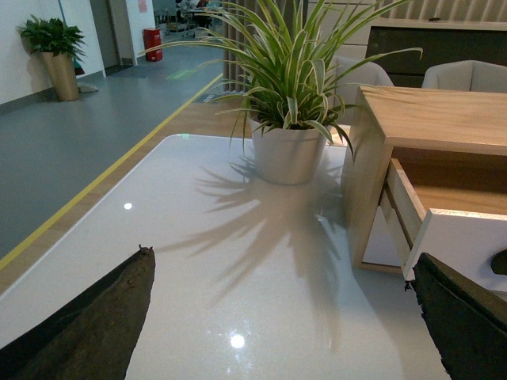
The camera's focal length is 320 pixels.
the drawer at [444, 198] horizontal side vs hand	right
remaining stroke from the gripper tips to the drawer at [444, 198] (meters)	0.256
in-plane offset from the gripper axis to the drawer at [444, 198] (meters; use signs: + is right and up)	0.229, -0.129
